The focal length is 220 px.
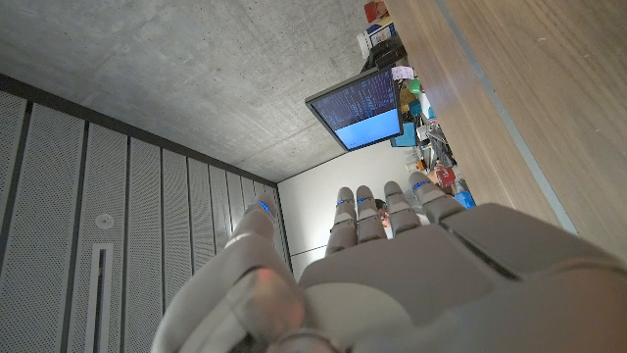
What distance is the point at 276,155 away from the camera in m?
2.244

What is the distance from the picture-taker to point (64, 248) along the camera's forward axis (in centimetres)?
99.9

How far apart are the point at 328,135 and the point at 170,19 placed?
142.5 cm

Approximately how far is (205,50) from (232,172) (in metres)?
1.220

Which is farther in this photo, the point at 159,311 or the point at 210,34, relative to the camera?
the point at 159,311

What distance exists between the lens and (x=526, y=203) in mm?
290

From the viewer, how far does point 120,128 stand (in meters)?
1.372

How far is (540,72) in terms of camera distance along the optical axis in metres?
0.199

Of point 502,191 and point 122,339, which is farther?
point 122,339

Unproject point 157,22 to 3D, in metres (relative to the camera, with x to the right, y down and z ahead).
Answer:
(-0.686, -0.662, 0.947)

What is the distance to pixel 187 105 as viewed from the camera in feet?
4.606

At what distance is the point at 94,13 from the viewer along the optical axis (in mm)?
873

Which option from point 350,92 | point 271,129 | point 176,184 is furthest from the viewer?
point 271,129

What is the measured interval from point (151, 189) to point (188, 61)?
80.1cm

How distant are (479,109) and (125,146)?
1781 mm

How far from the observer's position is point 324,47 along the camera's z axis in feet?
4.111

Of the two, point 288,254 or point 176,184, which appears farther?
point 288,254

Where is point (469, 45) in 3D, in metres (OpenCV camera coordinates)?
(0.213, -0.179, 0.299)

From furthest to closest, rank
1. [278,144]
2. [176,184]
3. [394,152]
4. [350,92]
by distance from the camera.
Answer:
[394,152] → [278,144] → [176,184] → [350,92]

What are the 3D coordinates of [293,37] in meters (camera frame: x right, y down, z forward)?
(-0.112, -0.731, 1.155)

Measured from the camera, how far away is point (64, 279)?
0.970 m

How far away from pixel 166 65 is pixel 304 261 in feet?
6.632
